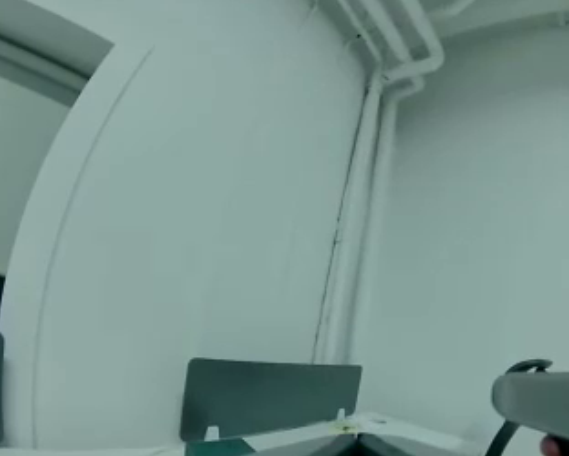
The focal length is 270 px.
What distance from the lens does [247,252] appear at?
993 millimetres

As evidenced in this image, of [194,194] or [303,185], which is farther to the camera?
[303,185]

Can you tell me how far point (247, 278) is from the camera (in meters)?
0.978

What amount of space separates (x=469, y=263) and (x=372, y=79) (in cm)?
126.1

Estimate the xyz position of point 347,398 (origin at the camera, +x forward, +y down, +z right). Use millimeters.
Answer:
(1034, 747, 252)

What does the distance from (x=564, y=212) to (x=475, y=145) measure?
0.627 m

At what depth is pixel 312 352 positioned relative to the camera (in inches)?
43.96

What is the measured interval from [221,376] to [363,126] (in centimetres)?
141.5

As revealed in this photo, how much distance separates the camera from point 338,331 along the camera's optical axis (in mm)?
1128

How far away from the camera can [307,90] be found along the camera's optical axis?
1.308m

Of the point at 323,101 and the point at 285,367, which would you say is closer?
the point at 285,367

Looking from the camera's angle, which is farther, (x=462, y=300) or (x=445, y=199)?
(x=445, y=199)

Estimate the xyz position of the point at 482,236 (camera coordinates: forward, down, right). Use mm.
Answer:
(1111, -4, 931)

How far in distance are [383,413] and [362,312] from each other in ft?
1.735

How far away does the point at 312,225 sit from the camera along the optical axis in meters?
1.228

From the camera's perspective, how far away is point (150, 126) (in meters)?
0.836

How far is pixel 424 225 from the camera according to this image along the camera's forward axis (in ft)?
4.429

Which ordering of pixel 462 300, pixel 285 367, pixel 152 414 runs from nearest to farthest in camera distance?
pixel 152 414 → pixel 285 367 → pixel 462 300

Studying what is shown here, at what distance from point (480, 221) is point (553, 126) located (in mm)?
718

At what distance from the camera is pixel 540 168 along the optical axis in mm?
1028

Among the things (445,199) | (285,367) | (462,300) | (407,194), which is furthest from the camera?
(407,194)

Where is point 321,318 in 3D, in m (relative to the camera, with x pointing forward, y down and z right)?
(1.170, 0.397, 0.157)

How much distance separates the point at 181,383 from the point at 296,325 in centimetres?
50.1
